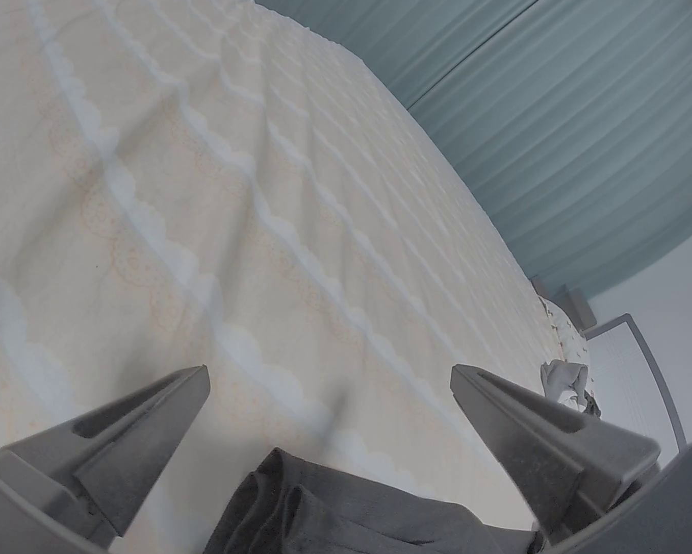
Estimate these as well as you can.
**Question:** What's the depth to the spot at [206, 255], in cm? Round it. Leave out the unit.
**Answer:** 12

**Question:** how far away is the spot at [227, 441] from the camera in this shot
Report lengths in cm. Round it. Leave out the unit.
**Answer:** 10

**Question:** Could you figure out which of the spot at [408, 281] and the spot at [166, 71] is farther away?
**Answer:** spot at [408, 281]

